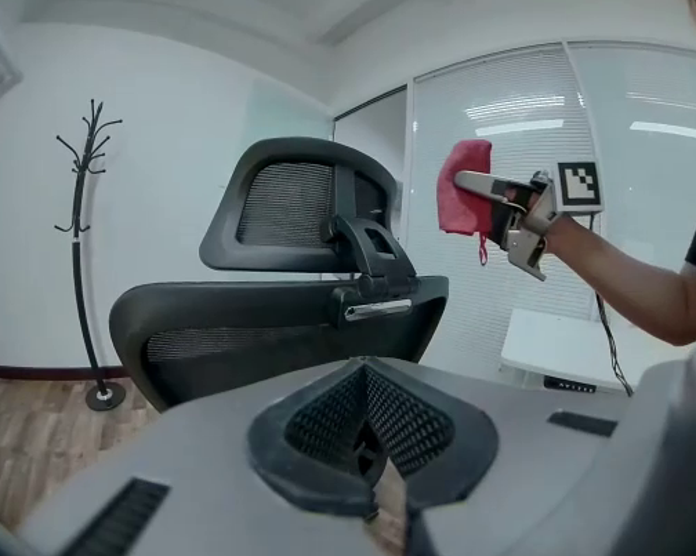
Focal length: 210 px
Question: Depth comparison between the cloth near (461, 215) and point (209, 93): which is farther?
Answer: Point (209, 93).

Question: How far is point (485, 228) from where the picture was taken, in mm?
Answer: 257 mm.

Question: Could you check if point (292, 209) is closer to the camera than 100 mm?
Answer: No.

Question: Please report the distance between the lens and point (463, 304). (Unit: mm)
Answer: 1123 mm.

